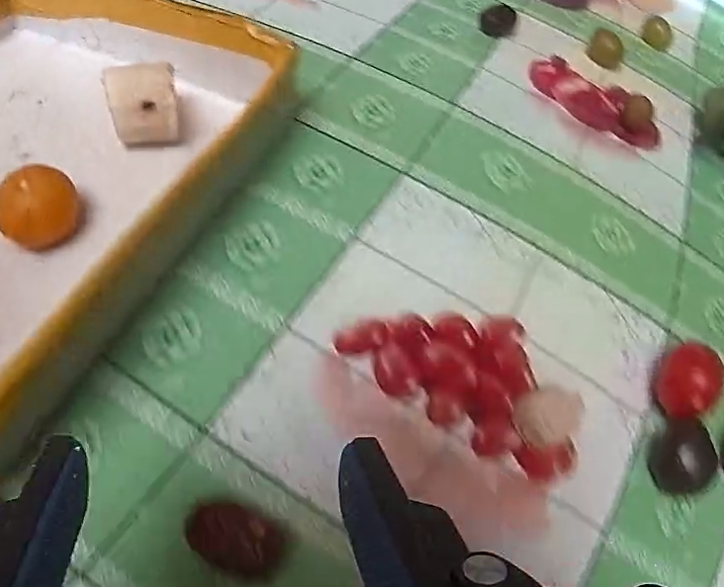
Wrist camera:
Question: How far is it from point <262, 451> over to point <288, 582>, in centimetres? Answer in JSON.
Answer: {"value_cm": 4.3}

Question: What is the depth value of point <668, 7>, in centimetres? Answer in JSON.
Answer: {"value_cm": 41.6}

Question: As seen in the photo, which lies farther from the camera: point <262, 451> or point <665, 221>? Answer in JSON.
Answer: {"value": "point <665, 221>"}

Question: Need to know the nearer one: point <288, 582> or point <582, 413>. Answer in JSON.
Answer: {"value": "point <288, 582>"}

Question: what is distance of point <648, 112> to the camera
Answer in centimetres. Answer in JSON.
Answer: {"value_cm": 30.4}

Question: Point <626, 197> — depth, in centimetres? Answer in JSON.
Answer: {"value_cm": 28.4}

